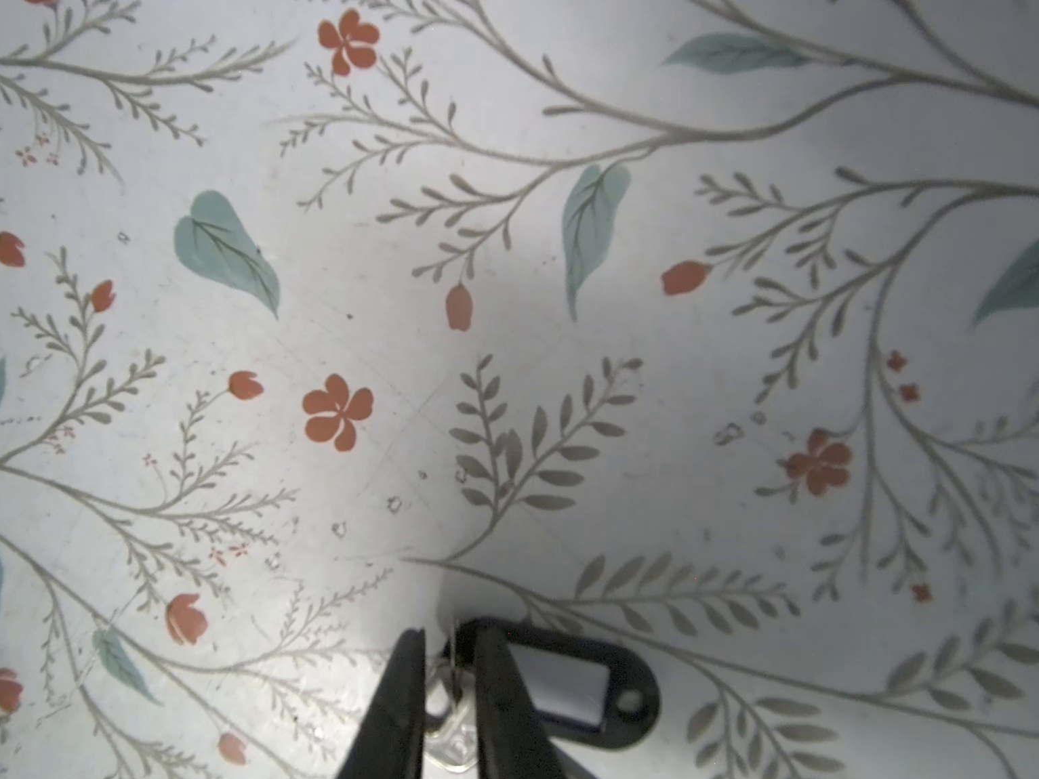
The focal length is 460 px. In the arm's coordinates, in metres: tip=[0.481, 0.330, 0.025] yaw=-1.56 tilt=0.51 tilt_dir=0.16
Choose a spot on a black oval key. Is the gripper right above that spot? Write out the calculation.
Black oval key: pixel (571, 686)
Where the gripper would land: (451, 630)
Error right in the image ≈ 0.027 m
Error up in the image ≈ -0.010 m
Image right, in the arm's axes = (cos(yaw), sin(yaw)) = (cos(-1.56), sin(-1.56)) = (0.011, -1.000)
Image up, in the arm's axes = (-sin(yaw), cos(yaw)) = (1.000, 0.011)
Move = error right × image right + error up × image up = 0.027 × (0.011, -1.000) + (-0.010) × (1.000, 0.011) = (-0.010, -0.027) m
New position = tip + move = (0.481, 0.330) + (-0.010, -0.027) = (0.471, 0.303) m
Length of the move = √((-0.010)² + (-0.027)²) = 0.029 m
Lined up (within 0.02 m)? 0.029 ≥ 0.02, so no
